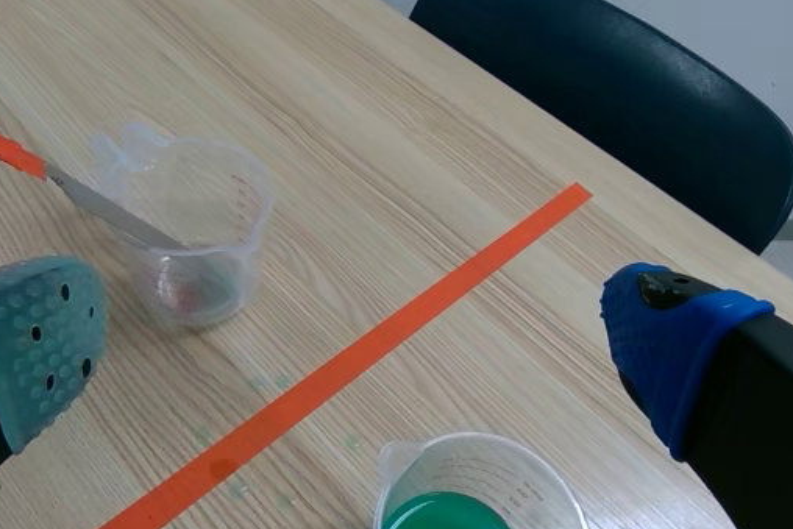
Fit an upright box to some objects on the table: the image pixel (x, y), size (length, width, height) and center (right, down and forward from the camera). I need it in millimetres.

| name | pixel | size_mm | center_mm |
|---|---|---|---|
| clear plastic measuring cup | [214, 198] | [200, 88, 87] | [-142, -51, 399] |

